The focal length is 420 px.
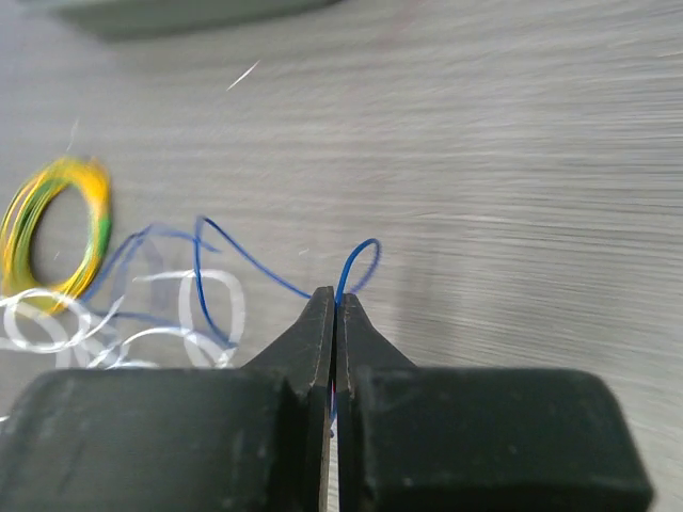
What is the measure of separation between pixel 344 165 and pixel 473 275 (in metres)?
0.102

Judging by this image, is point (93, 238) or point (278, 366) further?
point (93, 238)

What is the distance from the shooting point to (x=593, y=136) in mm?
202

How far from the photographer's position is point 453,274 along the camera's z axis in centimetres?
21.6

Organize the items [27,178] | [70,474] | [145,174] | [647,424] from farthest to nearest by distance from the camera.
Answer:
[27,178] → [145,174] → [647,424] → [70,474]

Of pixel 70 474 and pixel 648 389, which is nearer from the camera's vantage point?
pixel 70 474

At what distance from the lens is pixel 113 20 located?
1.079 ft

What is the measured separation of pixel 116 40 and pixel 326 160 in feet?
0.850

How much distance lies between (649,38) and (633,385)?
16.4cm

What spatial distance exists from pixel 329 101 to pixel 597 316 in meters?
0.194

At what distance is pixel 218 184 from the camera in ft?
0.961

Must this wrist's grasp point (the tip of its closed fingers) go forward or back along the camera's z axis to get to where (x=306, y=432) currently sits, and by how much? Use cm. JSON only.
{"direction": "back", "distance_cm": 9.8}

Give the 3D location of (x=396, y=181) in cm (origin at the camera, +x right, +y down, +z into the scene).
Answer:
(3.0, -4.2, 23.9)

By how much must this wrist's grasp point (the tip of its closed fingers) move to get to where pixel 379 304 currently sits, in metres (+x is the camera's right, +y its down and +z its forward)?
(0.023, 0.009, 0.080)

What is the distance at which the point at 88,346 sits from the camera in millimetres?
315

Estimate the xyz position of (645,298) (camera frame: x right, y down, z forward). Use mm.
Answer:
(132, 19, 181)

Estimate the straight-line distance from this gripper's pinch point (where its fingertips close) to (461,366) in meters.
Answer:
0.091

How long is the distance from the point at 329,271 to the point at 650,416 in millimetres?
165

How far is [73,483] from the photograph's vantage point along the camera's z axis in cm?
2.9

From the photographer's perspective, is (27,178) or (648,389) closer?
(648,389)

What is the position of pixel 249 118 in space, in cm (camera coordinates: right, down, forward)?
(-6.6, -9.6, 29.3)

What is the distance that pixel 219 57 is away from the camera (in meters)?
0.316

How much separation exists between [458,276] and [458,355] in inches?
1.56

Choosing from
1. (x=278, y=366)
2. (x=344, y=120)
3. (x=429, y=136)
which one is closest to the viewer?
(x=278, y=366)

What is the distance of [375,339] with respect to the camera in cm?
9.9

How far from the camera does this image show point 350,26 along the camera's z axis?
272 mm

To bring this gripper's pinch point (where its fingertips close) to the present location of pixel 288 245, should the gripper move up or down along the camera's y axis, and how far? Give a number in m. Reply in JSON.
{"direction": "up", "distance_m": 0.024}
